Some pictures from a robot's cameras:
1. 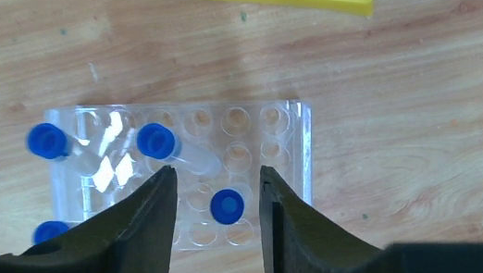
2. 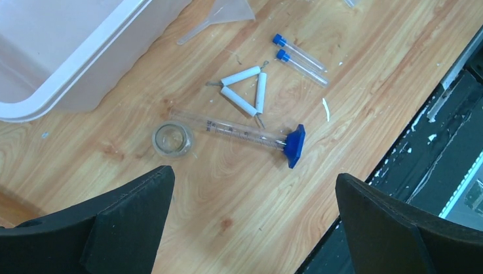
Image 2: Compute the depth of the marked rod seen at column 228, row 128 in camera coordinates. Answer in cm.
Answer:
37.7 centimetres
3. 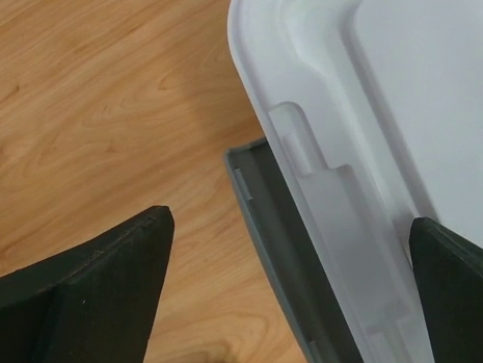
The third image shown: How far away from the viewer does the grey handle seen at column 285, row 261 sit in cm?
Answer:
17.3 centimetres
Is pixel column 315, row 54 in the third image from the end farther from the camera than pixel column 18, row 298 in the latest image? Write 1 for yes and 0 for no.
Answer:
1
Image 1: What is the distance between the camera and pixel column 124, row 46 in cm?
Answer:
22.5 centimetres
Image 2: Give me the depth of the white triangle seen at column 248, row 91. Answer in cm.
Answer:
38.4 centimetres
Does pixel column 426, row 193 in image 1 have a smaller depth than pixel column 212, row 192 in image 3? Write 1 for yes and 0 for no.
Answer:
1
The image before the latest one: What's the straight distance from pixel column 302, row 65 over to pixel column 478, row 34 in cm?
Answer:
30.5 centimetres
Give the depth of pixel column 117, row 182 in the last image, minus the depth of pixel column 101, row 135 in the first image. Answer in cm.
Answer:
10.8 centimetres
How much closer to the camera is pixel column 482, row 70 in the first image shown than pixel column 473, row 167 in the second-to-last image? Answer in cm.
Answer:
19.2 centimetres
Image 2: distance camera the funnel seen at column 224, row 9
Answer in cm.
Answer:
37.1 centimetres
